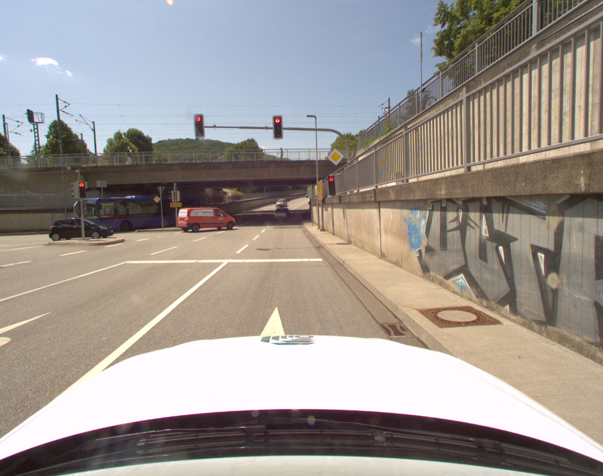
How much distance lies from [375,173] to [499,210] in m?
5.72

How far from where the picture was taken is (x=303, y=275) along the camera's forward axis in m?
7.80

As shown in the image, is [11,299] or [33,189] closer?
[11,299]

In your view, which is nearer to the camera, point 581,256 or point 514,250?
point 581,256

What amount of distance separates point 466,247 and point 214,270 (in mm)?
6058

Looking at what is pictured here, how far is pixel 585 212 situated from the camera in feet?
9.85

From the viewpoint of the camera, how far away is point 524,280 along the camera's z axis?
12.5 feet

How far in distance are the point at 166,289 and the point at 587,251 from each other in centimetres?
646

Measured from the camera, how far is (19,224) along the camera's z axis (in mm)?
27626

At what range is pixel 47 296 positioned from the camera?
6.03 meters

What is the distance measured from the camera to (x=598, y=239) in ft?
9.58

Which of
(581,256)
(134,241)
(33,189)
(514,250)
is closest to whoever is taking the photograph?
(581,256)

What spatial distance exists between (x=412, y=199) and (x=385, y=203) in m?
1.89

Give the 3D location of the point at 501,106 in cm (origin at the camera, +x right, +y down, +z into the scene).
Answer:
(239, -158, 394)

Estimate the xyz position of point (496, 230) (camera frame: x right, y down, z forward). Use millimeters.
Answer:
(2401, -97, 4173)

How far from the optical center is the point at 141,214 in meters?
27.2

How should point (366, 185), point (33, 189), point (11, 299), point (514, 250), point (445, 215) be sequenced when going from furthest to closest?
point (33, 189)
point (366, 185)
point (11, 299)
point (445, 215)
point (514, 250)

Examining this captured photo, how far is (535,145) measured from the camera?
3604 millimetres

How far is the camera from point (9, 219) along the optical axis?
27331mm

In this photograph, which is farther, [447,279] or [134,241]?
[134,241]

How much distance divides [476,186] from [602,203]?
161cm

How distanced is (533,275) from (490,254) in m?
0.76

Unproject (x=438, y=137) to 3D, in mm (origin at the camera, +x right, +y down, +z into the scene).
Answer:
(2356, -1731, 5626)
